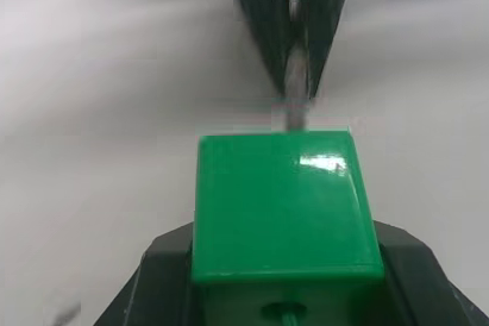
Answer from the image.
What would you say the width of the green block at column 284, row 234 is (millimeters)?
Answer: 28 millimeters
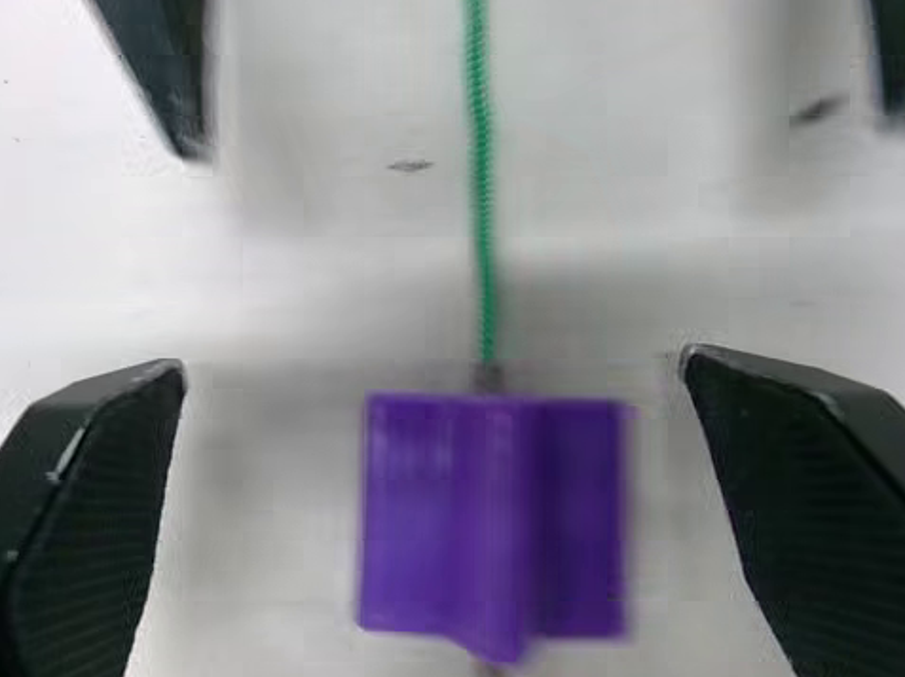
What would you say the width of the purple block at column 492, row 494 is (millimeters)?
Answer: 30 millimeters
